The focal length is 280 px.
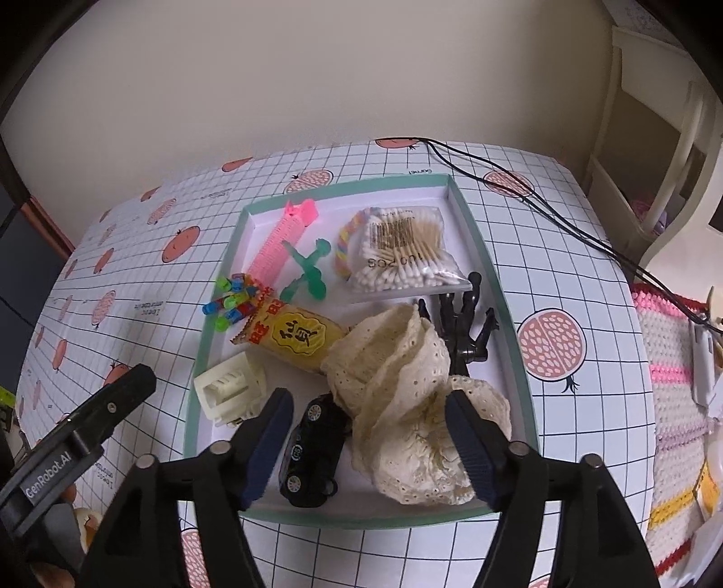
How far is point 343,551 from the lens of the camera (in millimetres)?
134

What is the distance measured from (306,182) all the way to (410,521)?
37.7cm

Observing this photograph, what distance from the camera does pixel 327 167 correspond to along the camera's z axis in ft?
1.14

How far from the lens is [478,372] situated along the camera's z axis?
17.6cm

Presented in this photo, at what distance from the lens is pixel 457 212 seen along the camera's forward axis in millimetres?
245

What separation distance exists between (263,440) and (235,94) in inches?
20.92

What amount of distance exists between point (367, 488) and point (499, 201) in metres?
0.31

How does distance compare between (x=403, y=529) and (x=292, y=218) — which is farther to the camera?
(x=292, y=218)

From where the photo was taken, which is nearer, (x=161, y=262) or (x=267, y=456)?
(x=267, y=456)

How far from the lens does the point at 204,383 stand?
0.17m

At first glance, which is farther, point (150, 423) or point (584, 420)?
point (150, 423)

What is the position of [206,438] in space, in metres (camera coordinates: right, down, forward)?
(-0.123, 0.097, 0.177)

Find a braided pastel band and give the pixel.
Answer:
[345, 244]

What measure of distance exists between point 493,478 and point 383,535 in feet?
0.41

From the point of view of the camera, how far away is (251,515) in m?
0.14

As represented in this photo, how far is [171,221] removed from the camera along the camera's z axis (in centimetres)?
36.6

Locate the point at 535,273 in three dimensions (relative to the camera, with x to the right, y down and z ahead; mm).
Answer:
(159, -38, 216)

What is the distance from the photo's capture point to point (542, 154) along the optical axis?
0.34 metres
